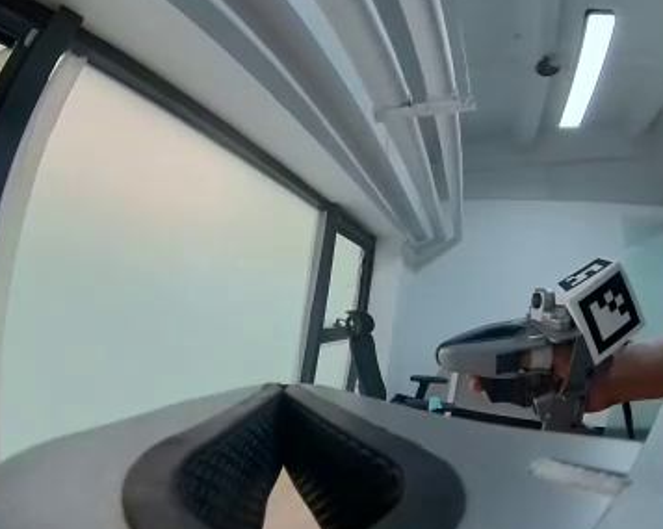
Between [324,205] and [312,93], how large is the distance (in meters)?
0.81

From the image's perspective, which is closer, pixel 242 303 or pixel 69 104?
pixel 69 104

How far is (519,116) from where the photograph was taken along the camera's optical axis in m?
2.55

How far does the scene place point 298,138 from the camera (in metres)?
1.06

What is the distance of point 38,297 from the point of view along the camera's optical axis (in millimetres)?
498

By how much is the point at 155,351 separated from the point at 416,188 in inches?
73.43

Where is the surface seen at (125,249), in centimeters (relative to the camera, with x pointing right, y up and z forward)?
(-64.3, 4.2, 73.0)

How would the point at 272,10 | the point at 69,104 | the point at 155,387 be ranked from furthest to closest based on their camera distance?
1. the point at 155,387
2. the point at 272,10
3. the point at 69,104

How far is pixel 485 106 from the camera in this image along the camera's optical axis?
2.52 m

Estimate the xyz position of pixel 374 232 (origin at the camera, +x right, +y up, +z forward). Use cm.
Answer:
(37.7, 27.4, 246.9)

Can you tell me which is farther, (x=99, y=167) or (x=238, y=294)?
(x=238, y=294)

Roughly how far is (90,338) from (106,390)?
19.4 cm

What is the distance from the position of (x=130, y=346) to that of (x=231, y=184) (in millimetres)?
763

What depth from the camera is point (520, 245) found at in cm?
291.1

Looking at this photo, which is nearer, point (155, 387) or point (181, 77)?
point (181, 77)

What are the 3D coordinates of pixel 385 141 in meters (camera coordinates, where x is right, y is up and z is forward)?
(0.308, 0.661, 1.463)

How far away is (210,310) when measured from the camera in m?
1.07

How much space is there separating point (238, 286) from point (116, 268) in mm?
571

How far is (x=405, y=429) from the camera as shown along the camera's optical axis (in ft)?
0.26

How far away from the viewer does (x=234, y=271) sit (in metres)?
1.19

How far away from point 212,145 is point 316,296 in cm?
109.1

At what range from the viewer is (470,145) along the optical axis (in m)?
3.28

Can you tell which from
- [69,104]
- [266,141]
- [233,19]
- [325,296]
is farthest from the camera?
[325,296]
